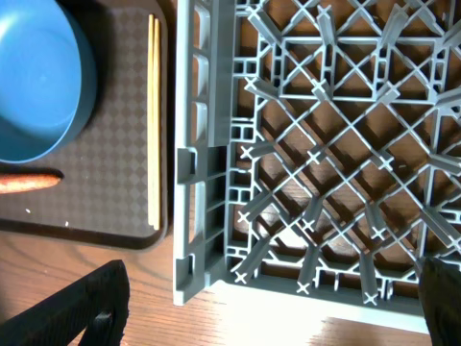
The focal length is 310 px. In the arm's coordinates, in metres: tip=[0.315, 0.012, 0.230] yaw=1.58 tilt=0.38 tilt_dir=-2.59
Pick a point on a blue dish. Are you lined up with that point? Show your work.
Blue dish: pixel (34, 62)
Where the gripper would land: (325, 182)
Offset right in the image ≈ -0.360 m
Offset up in the image ≈ 0.137 m
Image right, in the arm's axes = (cos(yaw), sin(yaw)) = (cos(1.58), sin(1.58)) = (-0.009, 1.000)
Image up, in the arm's axes = (-sin(yaw), cos(yaw)) = (-1.000, -0.009)
Move = offset right × image right + offset up × image up = -0.360 × (-0.009, 1.000) + 0.137 × (-1.000, -0.009) = (-0.134, -0.361) m
Goal = tip + move = (0.315, 0.012) + (-0.134, -0.361) = (0.181, -0.349) m
Distance to move = √((-0.134)² + (-0.361)²) = 0.385 m
Lined up (within 0.02 m)? 0.385 ≥ 0.02, so no
